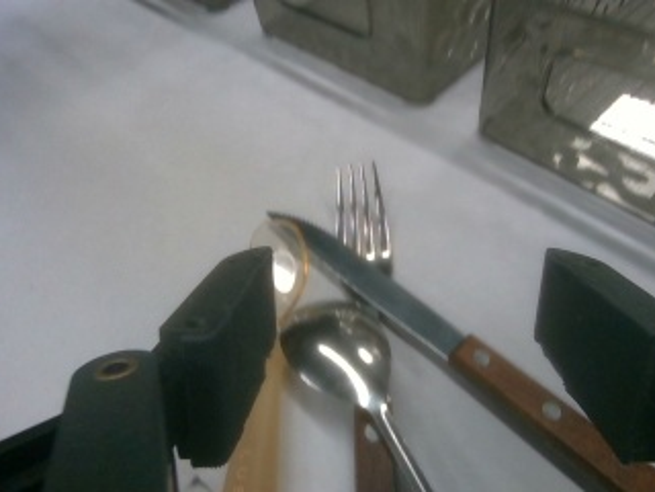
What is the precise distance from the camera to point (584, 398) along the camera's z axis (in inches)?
3.18

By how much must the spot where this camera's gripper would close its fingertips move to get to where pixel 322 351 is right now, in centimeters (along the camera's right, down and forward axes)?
(-2.0, 3.2, 5.2)

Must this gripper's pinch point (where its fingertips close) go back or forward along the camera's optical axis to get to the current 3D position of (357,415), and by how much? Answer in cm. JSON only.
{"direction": "forward", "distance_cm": 3.9}

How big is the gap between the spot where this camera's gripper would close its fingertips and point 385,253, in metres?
0.084

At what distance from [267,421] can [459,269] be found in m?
0.096

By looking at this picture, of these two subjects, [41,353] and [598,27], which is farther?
[41,353]

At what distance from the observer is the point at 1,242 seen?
23.9cm

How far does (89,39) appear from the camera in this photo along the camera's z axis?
0.354 metres

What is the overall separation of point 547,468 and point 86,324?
0.620 feet

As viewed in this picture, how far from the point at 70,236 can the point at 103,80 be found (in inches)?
5.43

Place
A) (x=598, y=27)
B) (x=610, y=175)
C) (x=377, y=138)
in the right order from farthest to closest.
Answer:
(x=377, y=138)
(x=610, y=175)
(x=598, y=27)

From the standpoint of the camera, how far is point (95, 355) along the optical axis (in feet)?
0.627

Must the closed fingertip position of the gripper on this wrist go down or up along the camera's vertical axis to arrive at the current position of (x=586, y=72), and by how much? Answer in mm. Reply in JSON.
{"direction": "up", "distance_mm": 73}

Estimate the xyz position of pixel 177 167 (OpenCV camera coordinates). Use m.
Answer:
(-0.082, -0.043, 0.252)

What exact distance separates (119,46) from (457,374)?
1.095 feet

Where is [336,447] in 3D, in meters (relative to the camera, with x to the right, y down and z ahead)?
(0.003, 0.069, 0.153)

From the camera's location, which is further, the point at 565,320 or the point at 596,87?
the point at 596,87

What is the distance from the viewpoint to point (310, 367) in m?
0.161

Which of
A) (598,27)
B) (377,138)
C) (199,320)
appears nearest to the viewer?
(199,320)

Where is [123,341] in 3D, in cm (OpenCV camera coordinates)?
(-8.4, 4.0, 19.3)

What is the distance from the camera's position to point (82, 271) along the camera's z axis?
8.60 inches

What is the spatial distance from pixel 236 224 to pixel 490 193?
123 millimetres

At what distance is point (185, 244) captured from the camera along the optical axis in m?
0.218

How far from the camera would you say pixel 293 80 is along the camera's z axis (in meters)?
0.284

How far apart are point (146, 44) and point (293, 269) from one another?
243mm

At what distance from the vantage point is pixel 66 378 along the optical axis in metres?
0.187

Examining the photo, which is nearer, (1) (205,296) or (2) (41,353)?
(1) (205,296)
